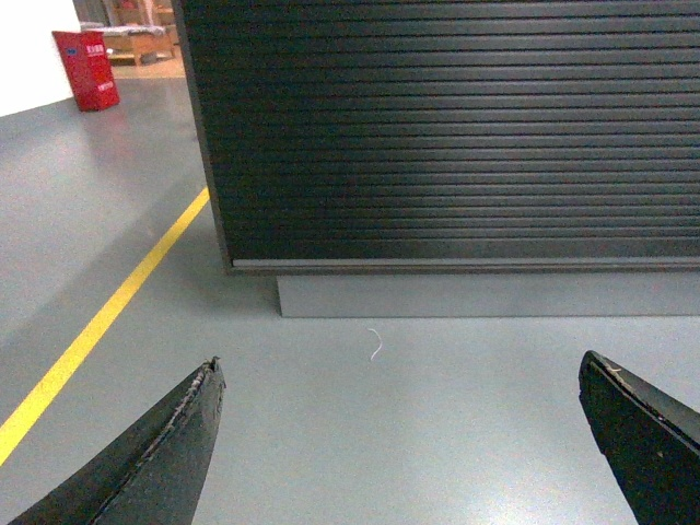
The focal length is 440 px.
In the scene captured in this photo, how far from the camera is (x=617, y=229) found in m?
0.851

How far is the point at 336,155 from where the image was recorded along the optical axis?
80.2 cm

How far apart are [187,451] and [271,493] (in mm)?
667

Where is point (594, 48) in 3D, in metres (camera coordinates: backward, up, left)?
(-0.701, 0.358, -0.375)

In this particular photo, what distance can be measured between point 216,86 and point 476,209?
0.521m

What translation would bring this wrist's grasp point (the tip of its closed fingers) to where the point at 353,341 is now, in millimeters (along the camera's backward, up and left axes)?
(-854, -132, 24)

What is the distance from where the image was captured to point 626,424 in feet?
0.274

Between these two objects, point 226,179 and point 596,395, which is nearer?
point 596,395

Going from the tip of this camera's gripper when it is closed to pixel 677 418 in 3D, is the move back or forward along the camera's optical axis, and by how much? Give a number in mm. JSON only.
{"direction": "back", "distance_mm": 26}

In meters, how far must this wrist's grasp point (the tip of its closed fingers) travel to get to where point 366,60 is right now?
0.723

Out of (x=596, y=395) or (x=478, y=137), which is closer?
(x=596, y=395)

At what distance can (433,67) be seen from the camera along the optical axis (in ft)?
2.373

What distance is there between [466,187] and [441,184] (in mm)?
48

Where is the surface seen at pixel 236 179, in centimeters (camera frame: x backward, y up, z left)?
(-84.0, 17.4, 23.8)

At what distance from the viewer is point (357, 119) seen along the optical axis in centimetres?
76.9

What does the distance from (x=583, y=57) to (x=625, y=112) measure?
12.5 cm

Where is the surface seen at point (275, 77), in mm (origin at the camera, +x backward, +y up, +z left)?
(-741, 328, 145)

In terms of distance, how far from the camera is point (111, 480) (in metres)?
0.066

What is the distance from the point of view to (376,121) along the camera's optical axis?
0.770m

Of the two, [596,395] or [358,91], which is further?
[358,91]

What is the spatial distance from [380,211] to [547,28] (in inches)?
15.98

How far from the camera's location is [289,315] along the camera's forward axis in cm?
104.1

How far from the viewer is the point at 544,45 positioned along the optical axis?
0.701m

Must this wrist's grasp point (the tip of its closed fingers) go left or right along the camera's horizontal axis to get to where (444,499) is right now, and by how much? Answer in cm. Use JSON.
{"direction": "right", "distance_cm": 11.7}
